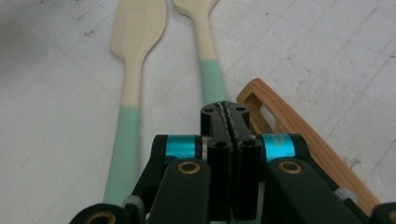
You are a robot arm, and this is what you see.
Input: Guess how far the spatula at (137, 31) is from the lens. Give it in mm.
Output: Looks like 175 millimeters.
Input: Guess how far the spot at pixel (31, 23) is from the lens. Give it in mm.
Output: Looks like 237 millimeters.
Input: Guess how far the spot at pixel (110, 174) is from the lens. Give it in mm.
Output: Looks like 122 millimeters.
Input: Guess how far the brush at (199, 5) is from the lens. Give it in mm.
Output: Looks like 165 millimeters.
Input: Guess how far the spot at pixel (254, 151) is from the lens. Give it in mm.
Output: Looks like 74 millimeters.
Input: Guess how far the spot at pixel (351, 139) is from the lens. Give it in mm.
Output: Looks like 104 millimeters.
